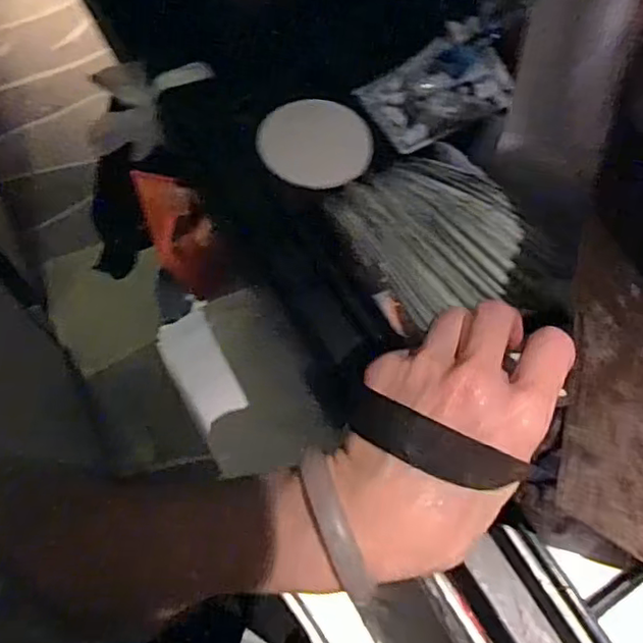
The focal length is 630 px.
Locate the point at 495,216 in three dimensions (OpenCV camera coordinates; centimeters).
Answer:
(11.4, -6.9, 40.8)

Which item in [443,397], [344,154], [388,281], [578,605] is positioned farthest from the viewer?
[344,154]

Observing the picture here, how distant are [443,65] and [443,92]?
22mm

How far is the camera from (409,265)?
0.398 metres

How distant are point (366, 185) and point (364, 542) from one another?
243 millimetres

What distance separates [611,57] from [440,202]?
0.131 metres

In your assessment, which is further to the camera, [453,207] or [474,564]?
[453,207]

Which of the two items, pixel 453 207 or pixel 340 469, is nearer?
pixel 340 469

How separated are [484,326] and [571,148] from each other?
0.140 metres

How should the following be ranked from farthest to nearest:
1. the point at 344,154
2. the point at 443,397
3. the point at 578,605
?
the point at 344,154, the point at 578,605, the point at 443,397

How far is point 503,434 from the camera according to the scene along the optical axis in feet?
0.821

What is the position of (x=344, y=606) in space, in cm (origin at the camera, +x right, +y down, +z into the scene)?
(2.4, 28.5, 64.4)

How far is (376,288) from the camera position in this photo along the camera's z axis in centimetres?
39.7

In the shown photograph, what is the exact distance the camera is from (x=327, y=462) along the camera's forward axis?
0.267m

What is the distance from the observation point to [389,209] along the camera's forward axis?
1.351 ft

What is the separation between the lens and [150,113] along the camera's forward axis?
0.525 metres

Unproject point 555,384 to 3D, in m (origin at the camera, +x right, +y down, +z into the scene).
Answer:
(0.097, 0.026, 0.264)

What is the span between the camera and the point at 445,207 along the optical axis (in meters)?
0.412

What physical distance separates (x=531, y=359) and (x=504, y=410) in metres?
0.028

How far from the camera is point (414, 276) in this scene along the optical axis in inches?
15.58

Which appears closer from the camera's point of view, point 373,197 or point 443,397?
point 443,397

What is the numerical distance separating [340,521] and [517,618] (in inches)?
6.81

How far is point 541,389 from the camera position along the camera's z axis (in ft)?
0.849
